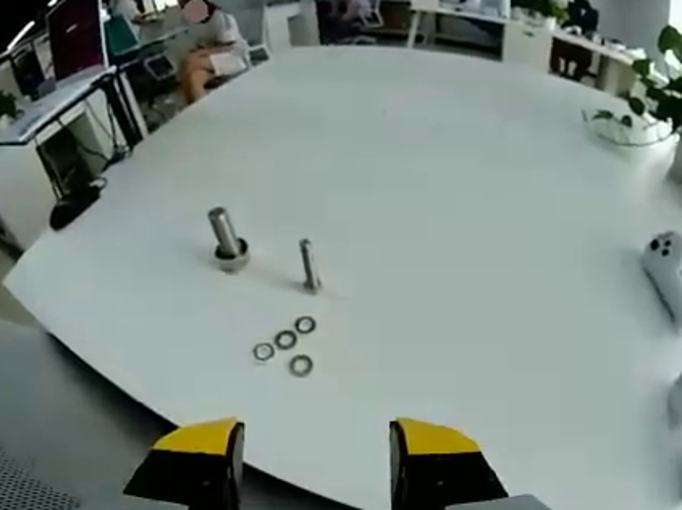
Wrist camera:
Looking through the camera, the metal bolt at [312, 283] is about 315 millimeters away.
